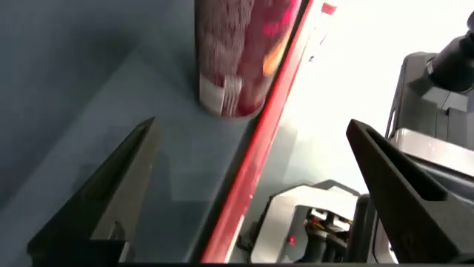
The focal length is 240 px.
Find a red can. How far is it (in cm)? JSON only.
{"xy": [244, 27], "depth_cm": 13.5}
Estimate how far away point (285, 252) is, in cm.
87.6
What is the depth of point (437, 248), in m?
0.071
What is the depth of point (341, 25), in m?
1.691
